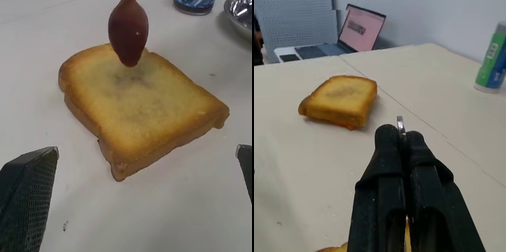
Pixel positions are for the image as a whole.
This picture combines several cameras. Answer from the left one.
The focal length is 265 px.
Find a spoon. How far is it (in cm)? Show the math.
Pixel: (128, 27)
Opposite edges: (109, 18), (148, 18)
Apparent size = 148 - 109 = 39 px
Actual size ≈ 2.8 cm
Depth = focal length * actual size / apparent size = 265 * 2.8 / 39 = 19.0 cm
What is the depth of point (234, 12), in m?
0.354
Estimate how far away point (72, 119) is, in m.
0.225
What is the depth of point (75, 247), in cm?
15.5
